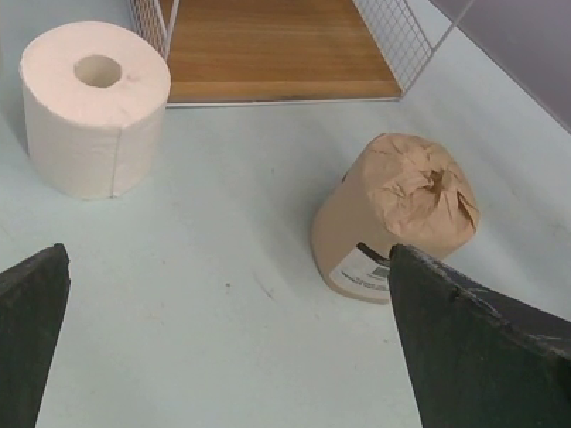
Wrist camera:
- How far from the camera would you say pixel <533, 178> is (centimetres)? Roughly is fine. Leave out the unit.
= 67
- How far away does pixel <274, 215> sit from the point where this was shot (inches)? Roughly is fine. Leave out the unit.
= 20
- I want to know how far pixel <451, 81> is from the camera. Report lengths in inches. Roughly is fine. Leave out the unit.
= 28
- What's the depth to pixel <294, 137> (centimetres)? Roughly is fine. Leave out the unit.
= 58
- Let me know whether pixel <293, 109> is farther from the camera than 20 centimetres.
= yes
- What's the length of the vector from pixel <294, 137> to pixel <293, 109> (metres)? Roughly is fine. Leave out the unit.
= 0.04
